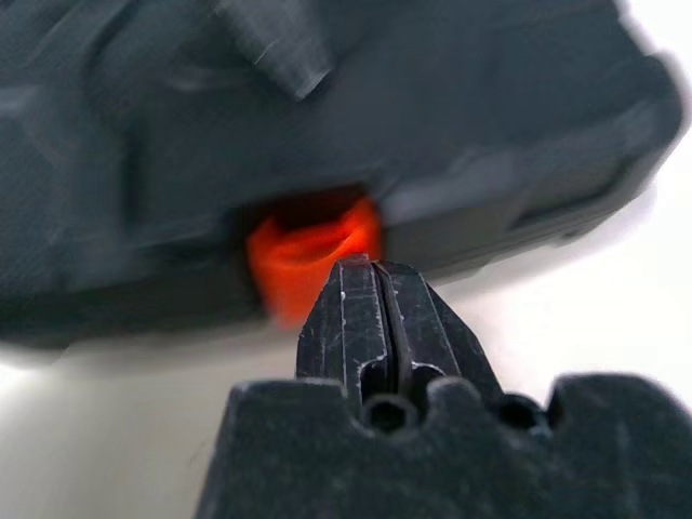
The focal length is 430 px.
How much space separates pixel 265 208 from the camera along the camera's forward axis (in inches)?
3.92

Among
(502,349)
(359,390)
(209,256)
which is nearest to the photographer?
(359,390)

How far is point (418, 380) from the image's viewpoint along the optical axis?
6.4 cm

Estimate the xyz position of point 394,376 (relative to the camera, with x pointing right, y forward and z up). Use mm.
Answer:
(8, 67, -19)

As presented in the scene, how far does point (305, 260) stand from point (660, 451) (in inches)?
2.91

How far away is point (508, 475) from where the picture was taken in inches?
1.90

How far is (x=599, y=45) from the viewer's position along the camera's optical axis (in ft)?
0.389

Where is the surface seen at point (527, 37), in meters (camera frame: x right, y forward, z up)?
(0.052, 0.120, 0.062)

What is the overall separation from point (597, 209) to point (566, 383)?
8.3 cm

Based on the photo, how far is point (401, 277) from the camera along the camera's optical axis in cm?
8.9

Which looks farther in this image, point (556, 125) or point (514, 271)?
point (514, 271)

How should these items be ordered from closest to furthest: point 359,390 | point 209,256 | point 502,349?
point 359,390 → point 209,256 → point 502,349

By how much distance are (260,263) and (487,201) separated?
0.057 m

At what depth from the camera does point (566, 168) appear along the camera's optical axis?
10.7 centimetres

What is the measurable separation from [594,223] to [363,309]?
101mm

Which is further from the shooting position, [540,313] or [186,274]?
[540,313]

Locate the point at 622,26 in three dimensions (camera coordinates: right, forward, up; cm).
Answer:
(7.9, 12.1, 6.6)

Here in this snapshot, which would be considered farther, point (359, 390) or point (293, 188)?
point (293, 188)

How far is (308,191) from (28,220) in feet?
0.215

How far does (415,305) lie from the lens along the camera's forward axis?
0.076 m

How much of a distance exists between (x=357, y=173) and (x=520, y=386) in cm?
8.2

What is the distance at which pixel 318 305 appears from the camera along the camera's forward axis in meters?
0.084

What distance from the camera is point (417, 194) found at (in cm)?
10.1
